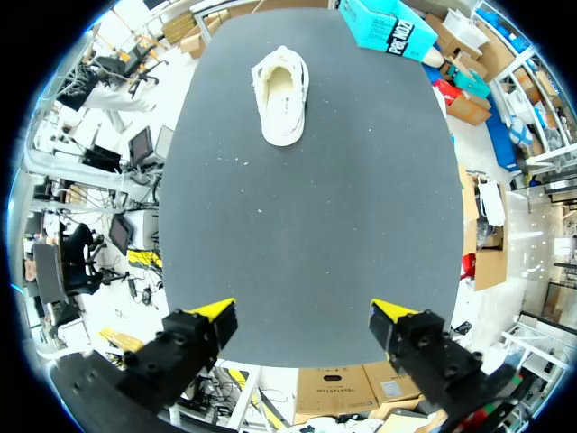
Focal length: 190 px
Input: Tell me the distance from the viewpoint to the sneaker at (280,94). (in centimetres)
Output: Looks like 31.7 centimetres.
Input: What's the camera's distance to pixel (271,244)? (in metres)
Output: I'd say 0.331 metres.
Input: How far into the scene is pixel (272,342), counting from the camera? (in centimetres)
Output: Somewhere near 33.0 centimetres.
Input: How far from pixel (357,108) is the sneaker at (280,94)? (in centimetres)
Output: It comes to 16.4 centimetres.
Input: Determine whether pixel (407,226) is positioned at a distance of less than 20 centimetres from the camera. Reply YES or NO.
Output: NO
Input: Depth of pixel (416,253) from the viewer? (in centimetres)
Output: It's 32.5 centimetres away.
